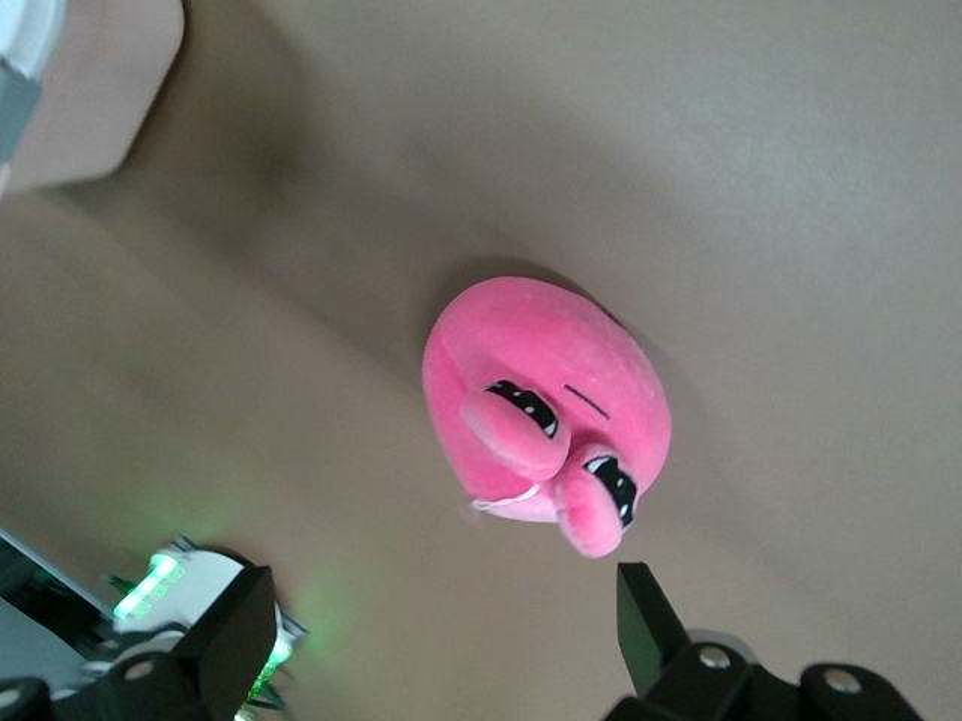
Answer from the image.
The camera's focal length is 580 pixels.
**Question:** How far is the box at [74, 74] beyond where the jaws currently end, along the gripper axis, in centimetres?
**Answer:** The box at [74, 74]: 23.3 centimetres.

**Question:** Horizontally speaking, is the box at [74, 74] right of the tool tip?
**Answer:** No

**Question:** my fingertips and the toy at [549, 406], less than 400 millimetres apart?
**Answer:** Yes

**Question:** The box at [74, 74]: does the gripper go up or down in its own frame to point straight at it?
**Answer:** It's up in the gripper's frame.

